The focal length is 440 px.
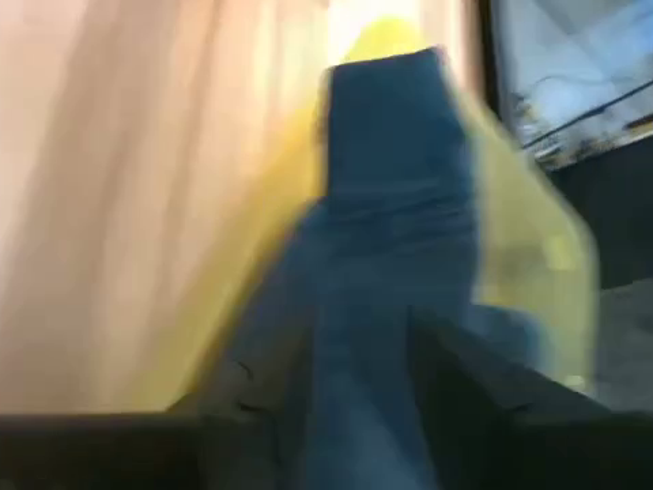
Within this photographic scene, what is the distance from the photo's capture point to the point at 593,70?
10.322ft

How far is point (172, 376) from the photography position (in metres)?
0.167

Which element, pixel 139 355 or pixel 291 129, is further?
pixel 291 129

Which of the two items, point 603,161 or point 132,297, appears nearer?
point 132,297

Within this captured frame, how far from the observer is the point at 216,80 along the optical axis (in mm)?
210

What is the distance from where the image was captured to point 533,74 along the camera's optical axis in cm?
252.6

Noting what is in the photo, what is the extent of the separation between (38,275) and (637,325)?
266.3 centimetres

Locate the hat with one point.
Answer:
(389, 164)

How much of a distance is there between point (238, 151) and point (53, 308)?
0.102m

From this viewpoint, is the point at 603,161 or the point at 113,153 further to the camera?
the point at 603,161

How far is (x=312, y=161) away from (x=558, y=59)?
10.438 feet

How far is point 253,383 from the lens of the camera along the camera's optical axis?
0.066m

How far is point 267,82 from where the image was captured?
228 mm

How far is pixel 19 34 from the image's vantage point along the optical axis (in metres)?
0.161

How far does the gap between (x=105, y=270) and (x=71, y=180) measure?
3.5cm

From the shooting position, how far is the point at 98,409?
0.150 m

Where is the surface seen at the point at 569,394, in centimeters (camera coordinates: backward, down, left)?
(-6.5, 2.2, -3.6)

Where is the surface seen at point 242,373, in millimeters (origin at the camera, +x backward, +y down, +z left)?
(-70, 20, 13)
